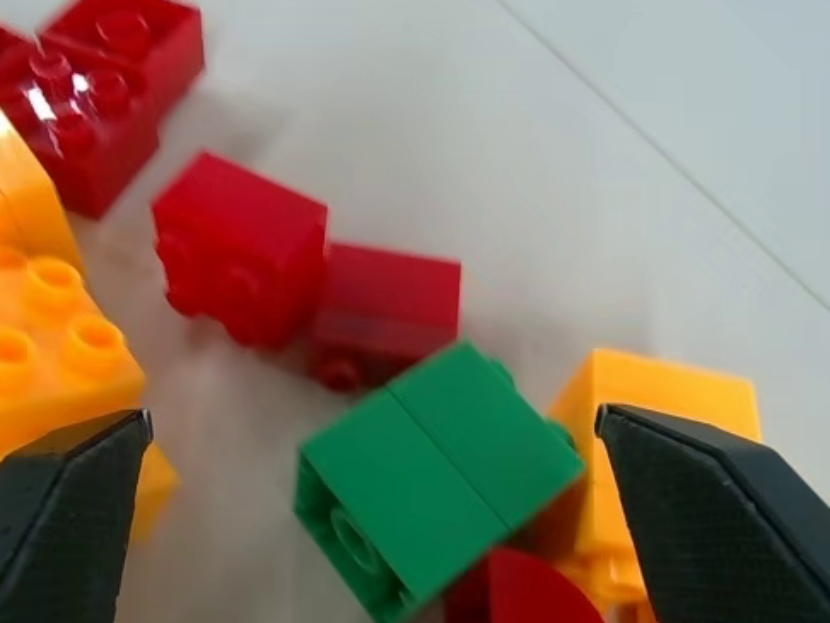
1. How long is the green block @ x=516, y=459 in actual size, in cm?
It's about 3.1 cm long.
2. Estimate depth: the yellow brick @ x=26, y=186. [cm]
Roughly 12.4 cm from the viewpoint.
